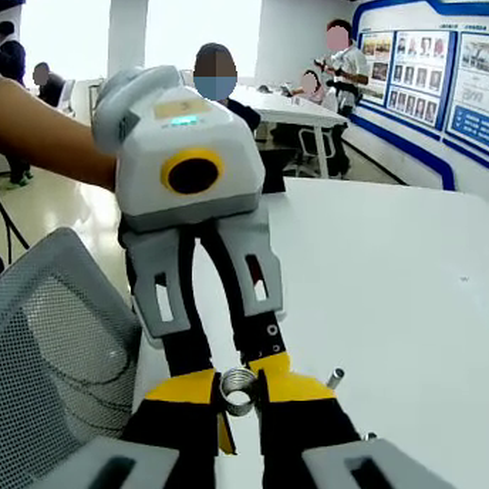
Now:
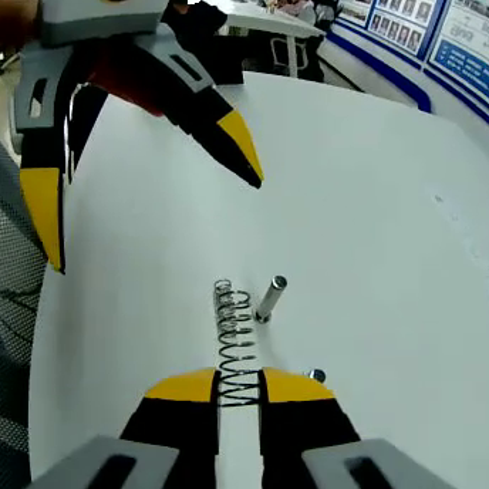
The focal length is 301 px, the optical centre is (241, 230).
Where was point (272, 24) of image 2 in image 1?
[299, 117]
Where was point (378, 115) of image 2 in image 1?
[406, 206]
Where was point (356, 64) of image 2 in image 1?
[380, 144]
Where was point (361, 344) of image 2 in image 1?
[400, 413]
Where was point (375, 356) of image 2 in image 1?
[412, 421]
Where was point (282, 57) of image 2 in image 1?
[310, 148]
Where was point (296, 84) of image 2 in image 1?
[332, 186]
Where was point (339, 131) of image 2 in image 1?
[372, 230]
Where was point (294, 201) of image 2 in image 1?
[340, 302]
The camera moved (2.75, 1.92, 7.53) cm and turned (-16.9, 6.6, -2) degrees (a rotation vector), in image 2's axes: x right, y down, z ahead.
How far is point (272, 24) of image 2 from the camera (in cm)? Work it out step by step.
In image 1: (299, 117)
Lens distortion: too large to triangulate
Depth by eye ≈ 176.1 cm
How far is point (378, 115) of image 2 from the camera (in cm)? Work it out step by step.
In image 1: (406, 206)
Lens distortion: too large to triangulate
Depth by eye ≈ 69.4 cm
